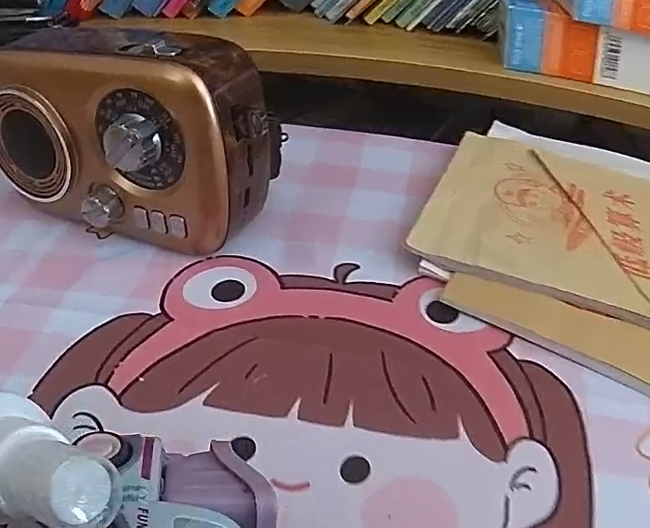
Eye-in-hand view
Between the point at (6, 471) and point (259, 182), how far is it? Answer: Going straight from point (259, 182) to the point at (6, 471) covers 197 millimeters.
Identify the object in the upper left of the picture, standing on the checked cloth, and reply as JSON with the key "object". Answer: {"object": "retro-style radio"}
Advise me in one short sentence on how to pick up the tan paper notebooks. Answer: Grip the stack firmly by its edge and keep it level so the loose notebooks don't slide apart.
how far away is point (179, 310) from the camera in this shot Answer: The depth at point (179, 310) is 265 millimeters.
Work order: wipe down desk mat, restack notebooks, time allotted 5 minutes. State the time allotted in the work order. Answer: 5 minutes
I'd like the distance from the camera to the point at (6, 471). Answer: Measured from the camera, the point at (6, 471) is 108 millimeters away.
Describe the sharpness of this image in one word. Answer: Soft
